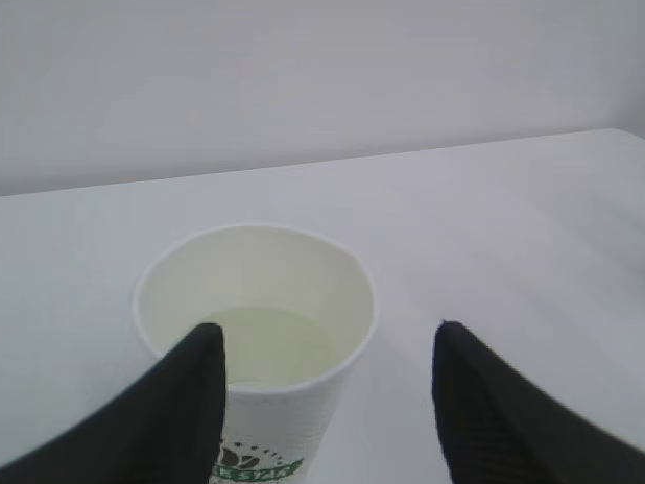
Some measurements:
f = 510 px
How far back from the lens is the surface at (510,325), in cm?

I'd estimate 37 centimetres.

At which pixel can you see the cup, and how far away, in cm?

(258,331), 24 centimetres

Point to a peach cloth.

I don't see any peach cloth in this image.

